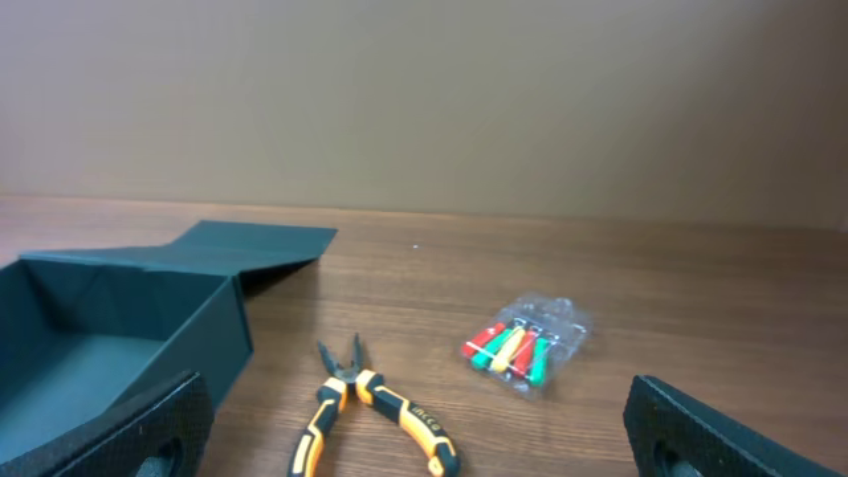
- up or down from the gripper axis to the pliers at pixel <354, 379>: down
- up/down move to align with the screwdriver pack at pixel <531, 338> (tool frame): down: 158 millimetres
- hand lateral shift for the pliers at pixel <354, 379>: left: 51 millimetres
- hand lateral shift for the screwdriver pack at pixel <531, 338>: right: 94 millimetres
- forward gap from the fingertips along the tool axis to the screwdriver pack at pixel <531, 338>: 225 millimetres
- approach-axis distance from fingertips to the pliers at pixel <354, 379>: 178 millimetres
